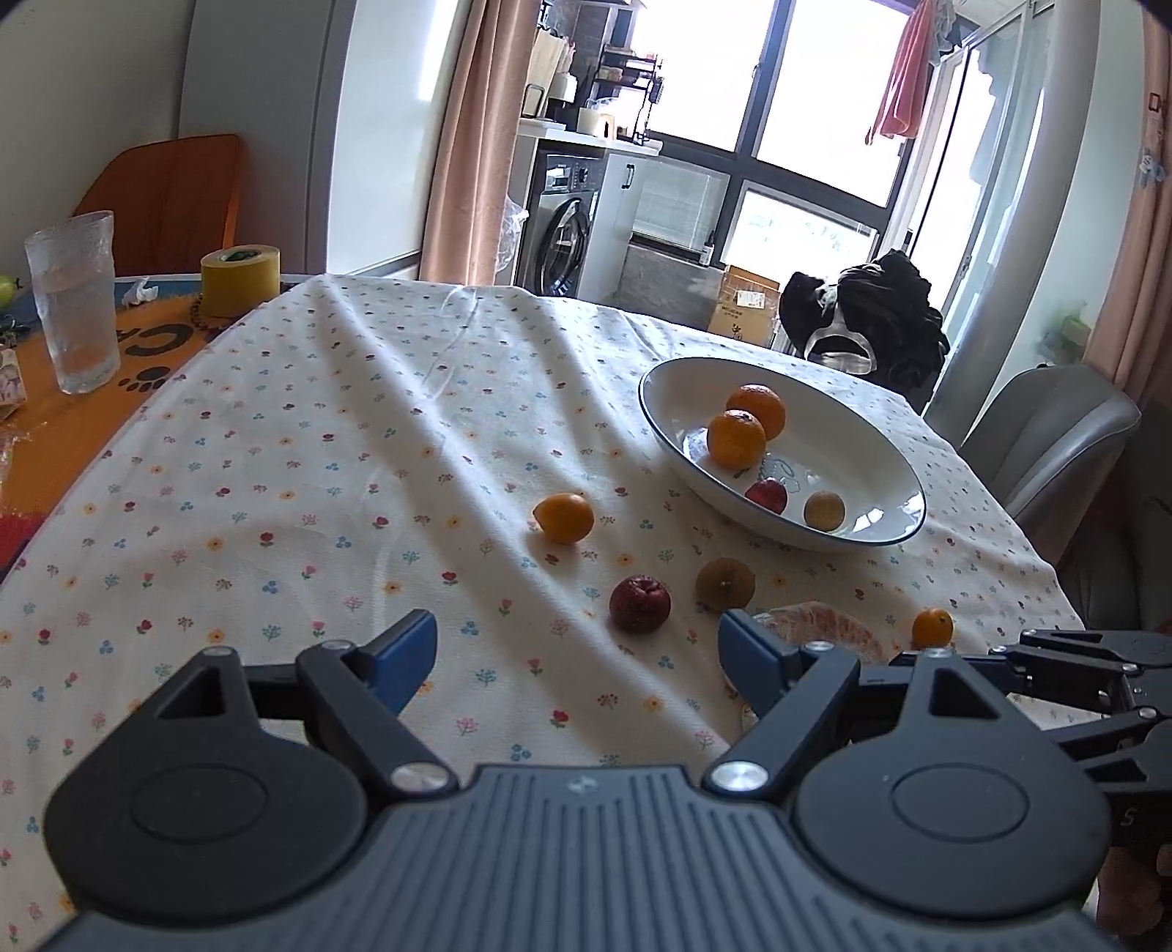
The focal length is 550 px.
A list sorted from nearest to farthest from the camera puts the red fruit at (641, 603) before the small orange at (734, 434). Is that order correct or wrong?
(A) correct
(B) wrong
A
For a time-of-flight sensor at the lens, would the red fruit at (641, 603) or the small orange at (734, 434) return its echo later? Choose the red fruit at (641, 603) or the small orange at (734, 434).
(A) the red fruit
(B) the small orange
B
Would the white bowl at (828, 447) be in the half of this photo touching the neighbouring image if the neighbour went on the right?
(A) no
(B) yes
B
